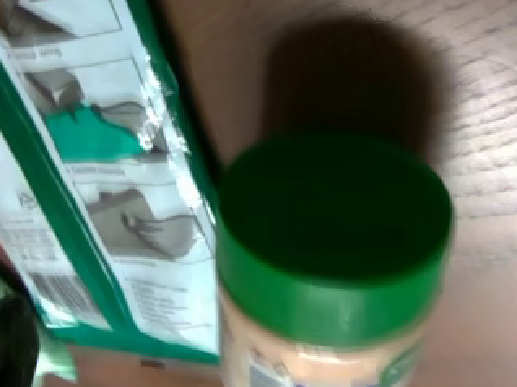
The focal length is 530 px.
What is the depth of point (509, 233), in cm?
17.8
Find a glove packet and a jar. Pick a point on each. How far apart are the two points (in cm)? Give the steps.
Glove packet: at (20, 64), depth ≈ 18.0 cm
Jar: at (329, 291), depth ≈ 11.9 cm
Gap across the image ≈ 11.8 cm
Depth gap = 18.0 - 11.9 = 6.1 cm
Straight-line distance = √(gap across the image² + depth gap²) = √(11.8² + 6.1²) = 13.3 cm
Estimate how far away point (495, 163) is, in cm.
16.5
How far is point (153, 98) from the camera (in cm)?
17.2
